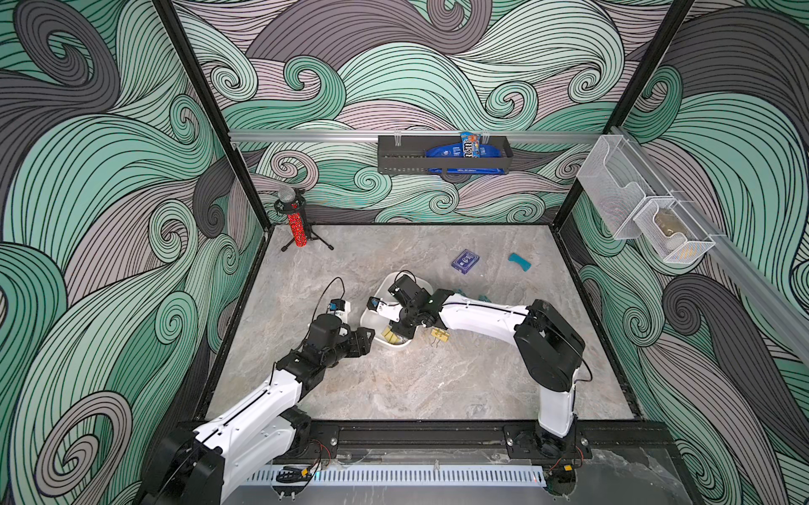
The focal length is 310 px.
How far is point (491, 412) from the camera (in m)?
0.80
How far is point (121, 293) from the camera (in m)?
0.62
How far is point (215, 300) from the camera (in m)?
0.95
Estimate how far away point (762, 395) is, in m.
0.57
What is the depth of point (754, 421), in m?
0.59
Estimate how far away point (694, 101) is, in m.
0.70
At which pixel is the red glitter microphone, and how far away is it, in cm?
(298, 233), 104.7 cm
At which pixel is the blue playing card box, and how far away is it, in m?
(464, 262), 1.090 m
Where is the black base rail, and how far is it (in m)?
(512, 442), 0.741 m
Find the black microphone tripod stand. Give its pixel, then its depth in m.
(297, 206), 0.955 m
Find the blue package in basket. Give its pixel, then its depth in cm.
(471, 146), 91.8 cm
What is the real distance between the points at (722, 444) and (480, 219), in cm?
88.8
